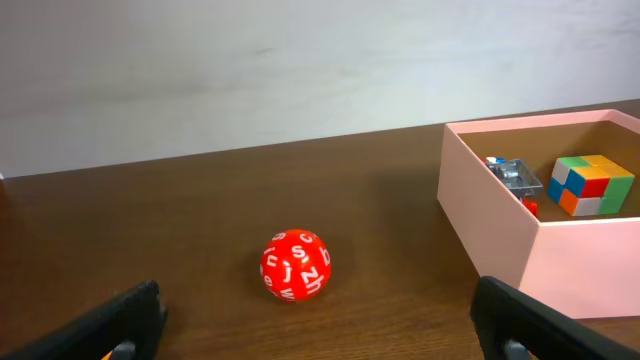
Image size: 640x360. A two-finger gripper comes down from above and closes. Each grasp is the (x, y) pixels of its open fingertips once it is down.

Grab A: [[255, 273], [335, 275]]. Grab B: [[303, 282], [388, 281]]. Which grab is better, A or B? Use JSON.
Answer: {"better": "A", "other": "finger_hits_object"}

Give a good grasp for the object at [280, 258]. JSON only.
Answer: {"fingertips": [[257, 292], [331, 249]]}

